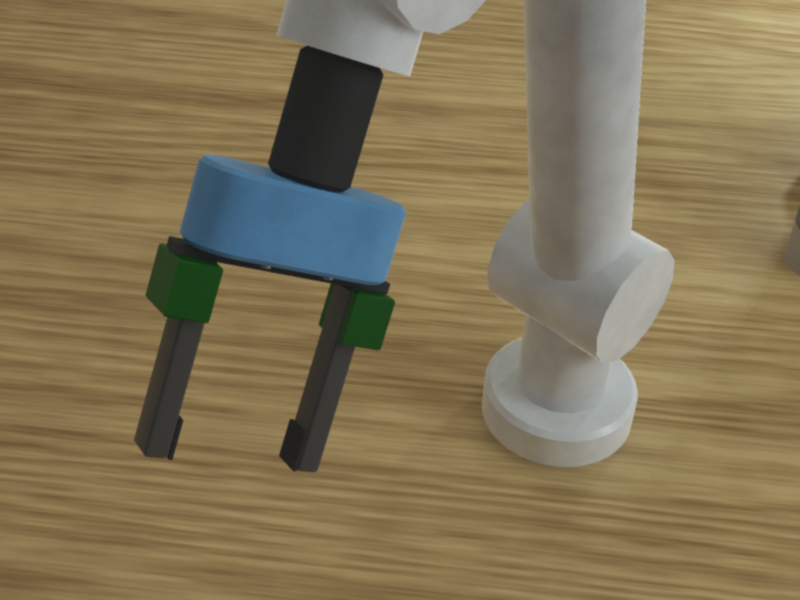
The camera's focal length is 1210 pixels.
Input: Of the two, point x=144, y=51 and point x=528, y=403, which one is farther back?
Output: point x=144, y=51
Input: How far away does point x=529, y=415 sit from the point where this was shot? In centimeters, please. Round it.
Output: approx. 87 cm
Input: depth check: point x=207, y=313 vs point x=582, y=353, which is farther
Output: point x=582, y=353
